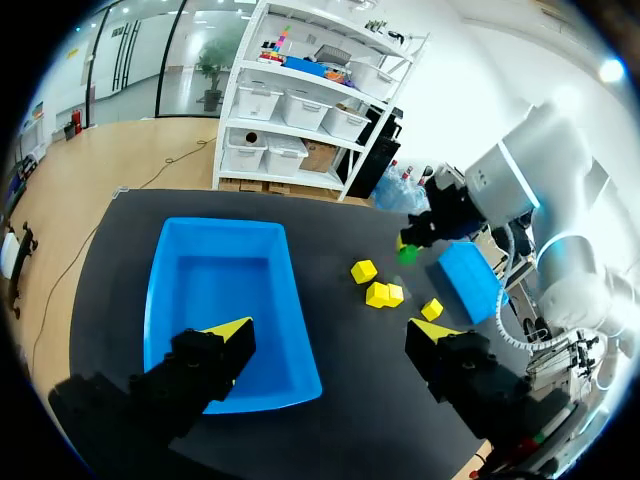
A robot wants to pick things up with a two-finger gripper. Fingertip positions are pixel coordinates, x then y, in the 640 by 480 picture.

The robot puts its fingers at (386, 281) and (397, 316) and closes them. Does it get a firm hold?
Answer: Yes

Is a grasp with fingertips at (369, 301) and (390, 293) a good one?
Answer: No

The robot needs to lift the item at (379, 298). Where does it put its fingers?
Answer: [[361, 295], [401, 304]]

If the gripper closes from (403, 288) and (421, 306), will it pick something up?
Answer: No

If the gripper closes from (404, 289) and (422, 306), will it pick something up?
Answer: No

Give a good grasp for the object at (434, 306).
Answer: [[420, 303], [436, 319]]

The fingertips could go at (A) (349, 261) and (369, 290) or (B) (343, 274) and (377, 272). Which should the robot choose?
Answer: B

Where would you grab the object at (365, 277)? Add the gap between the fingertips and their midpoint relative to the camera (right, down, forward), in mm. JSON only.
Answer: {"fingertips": [[350, 262], [361, 289]], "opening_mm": 58, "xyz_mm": [47, 56, 376]}

